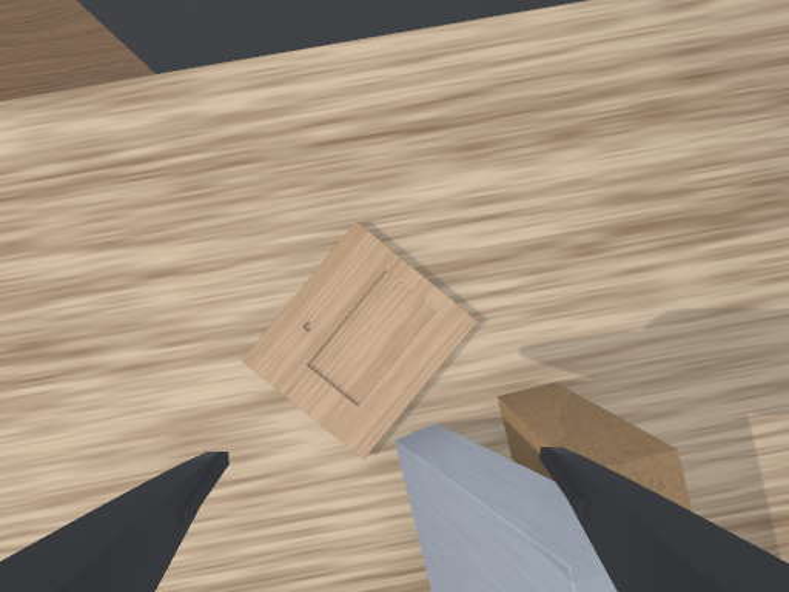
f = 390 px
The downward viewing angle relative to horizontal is 89 degrees.
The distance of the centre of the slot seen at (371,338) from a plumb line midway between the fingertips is 0.023 m.
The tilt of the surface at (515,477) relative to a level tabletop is 90 degrees.
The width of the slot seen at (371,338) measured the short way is 0.042 m.
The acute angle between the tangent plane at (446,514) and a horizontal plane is 69 degrees.
